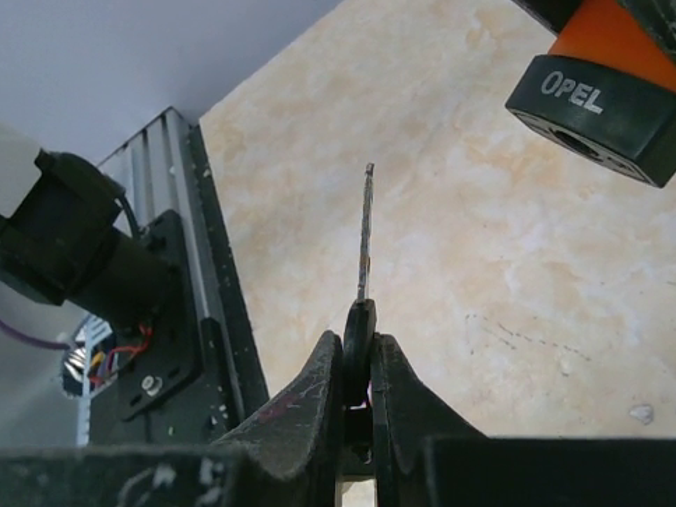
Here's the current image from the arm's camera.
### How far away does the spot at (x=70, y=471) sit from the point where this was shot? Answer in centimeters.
It's roughly 3.4 cm from the lens.

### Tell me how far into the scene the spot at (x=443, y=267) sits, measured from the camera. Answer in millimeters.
Its depth is about 313 mm.

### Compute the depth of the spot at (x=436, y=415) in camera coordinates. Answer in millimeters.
It's roughly 87 mm from the lens.

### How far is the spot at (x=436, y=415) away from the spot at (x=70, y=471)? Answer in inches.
My estimate is 2.5 in.

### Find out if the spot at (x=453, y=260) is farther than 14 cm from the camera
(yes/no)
yes

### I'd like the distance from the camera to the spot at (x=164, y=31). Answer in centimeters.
Close to 62.1 cm.

